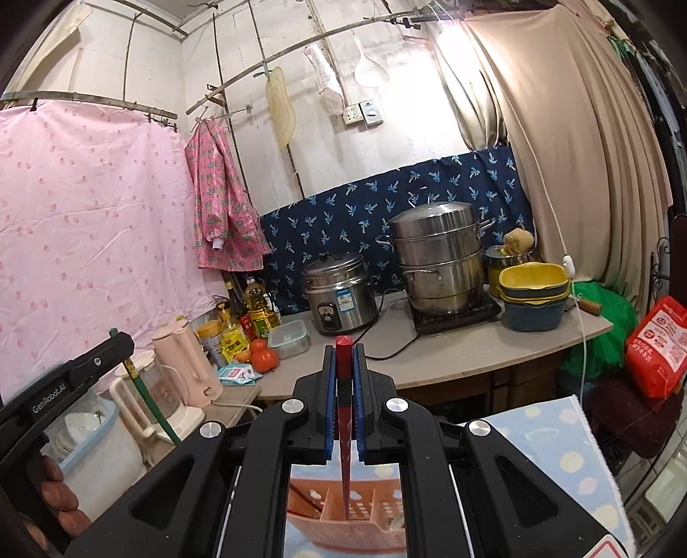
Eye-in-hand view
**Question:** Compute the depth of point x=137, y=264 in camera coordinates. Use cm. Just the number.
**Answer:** 73.7

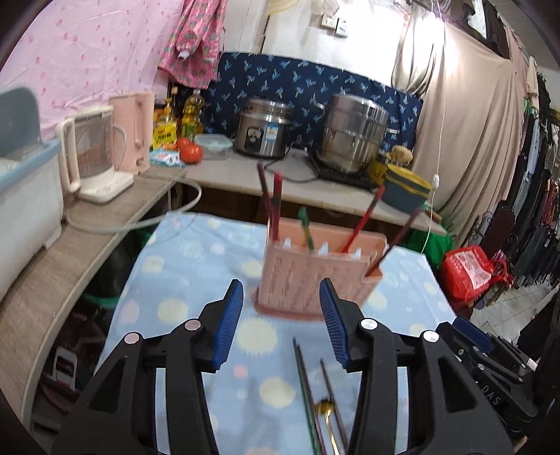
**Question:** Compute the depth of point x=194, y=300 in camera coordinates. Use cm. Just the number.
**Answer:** 32.2

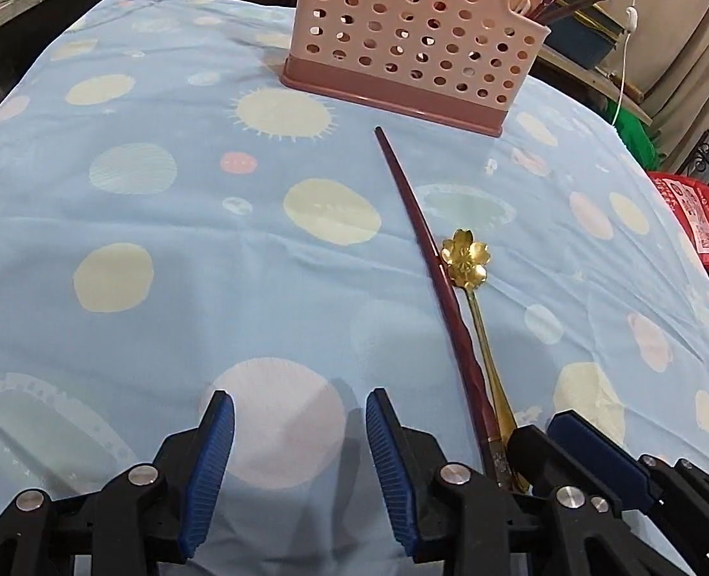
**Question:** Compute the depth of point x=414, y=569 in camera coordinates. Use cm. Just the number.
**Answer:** 10.7

